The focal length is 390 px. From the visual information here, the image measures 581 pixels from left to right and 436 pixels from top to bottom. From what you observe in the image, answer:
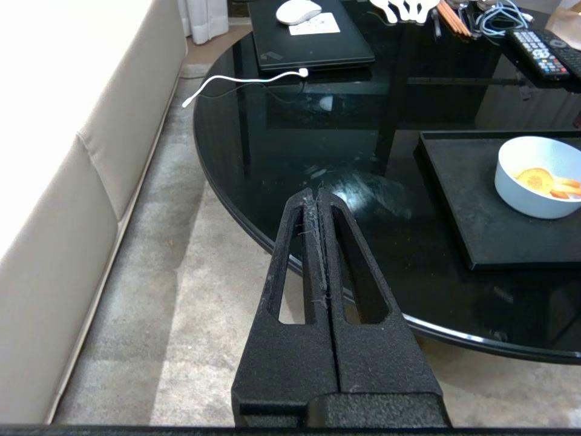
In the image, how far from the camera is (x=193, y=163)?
1.265 m

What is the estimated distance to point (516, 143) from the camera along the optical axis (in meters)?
0.549

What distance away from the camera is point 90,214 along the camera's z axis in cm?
73.3

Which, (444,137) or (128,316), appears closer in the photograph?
(444,137)

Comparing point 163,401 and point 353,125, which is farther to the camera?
point 163,401

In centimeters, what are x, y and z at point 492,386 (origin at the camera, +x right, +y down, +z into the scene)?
(40.9, 34.2, 80.2)

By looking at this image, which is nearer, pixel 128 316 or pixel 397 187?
pixel 397 187

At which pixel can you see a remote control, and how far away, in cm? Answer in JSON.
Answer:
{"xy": [547, 57], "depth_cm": 79.0}

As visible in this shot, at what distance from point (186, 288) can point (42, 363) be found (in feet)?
1.291

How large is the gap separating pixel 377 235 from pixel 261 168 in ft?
0.648

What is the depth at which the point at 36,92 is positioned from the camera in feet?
2.464

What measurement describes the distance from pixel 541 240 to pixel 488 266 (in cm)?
8.9

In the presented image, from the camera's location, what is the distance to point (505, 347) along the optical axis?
15.53 inches

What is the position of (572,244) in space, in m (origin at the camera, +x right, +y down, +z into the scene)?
(0.336, 0.032, 0.478)

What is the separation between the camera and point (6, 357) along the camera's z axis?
1.610 feet

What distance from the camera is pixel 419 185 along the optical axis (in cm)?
55.7

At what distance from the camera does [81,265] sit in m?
0.691

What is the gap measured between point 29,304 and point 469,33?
1.005 meters
